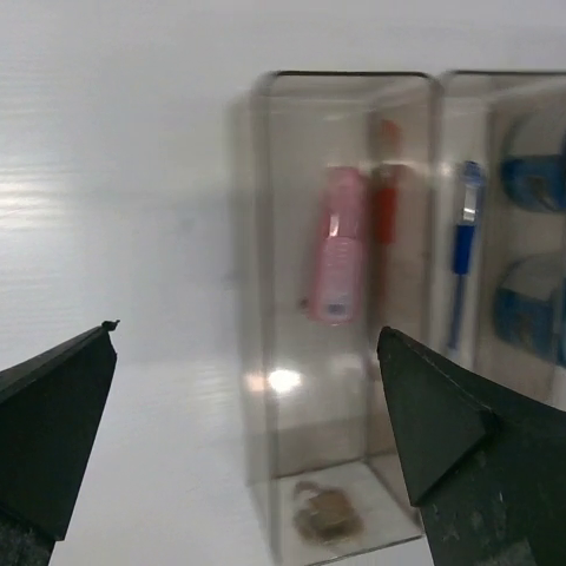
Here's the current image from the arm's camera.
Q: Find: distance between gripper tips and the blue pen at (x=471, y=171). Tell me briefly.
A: 195 mm from the fingertips.
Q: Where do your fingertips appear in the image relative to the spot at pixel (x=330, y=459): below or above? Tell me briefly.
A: In the image, the fingertips are above the spot at pixel (x=330, y=459).
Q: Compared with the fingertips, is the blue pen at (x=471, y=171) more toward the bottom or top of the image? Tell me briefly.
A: The blue pen at (x=471, y=171) is closer to the top edge than the fingertips.
